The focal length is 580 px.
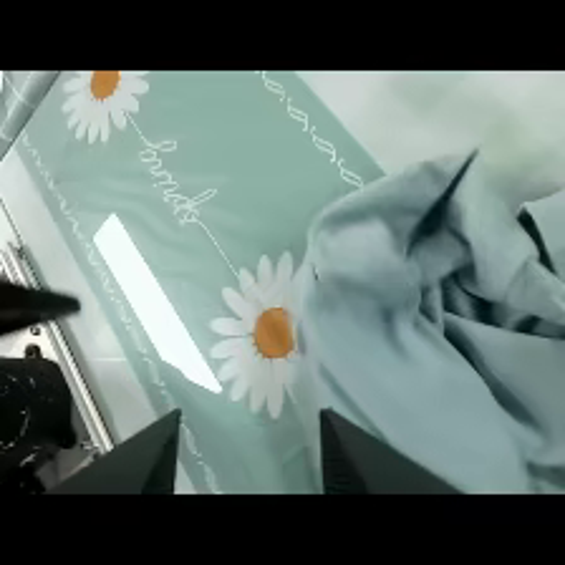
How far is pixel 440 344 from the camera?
0.339m

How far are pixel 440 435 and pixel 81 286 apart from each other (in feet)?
1.213

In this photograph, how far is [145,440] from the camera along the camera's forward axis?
16.4cm

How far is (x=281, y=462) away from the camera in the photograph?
0.427 metres

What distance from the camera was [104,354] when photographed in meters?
0.545

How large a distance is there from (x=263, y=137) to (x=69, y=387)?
31.1 centimetres

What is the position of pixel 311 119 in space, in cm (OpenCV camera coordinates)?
(4.8, -14.2, 42.2)

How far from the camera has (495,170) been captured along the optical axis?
1.140ft

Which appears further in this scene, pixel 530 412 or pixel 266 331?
pixel 266 331

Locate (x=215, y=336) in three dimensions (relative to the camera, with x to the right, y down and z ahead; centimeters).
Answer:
(-2.4, 1.8, 46.5)

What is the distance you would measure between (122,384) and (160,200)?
170 mm

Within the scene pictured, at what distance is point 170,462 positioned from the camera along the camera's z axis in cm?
17.5

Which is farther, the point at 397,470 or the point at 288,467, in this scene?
the point at 288,467

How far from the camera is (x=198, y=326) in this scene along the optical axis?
47.6 cm

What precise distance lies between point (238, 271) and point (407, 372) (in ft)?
0.548

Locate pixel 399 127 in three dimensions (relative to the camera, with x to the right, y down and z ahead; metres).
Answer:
(0.103, -0.124, 0.385)

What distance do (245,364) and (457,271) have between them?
173 mm

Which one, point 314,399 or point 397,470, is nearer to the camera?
point 397,470

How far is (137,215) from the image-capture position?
0.518 m

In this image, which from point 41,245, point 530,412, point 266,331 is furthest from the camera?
point 41,245

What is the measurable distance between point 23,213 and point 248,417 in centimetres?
35.4

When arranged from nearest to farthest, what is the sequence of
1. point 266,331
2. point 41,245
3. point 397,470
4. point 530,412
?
1. point 397,470
2. point 530,412
3. point 266,331
4. point 41,245

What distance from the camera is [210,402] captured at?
468 millimetres
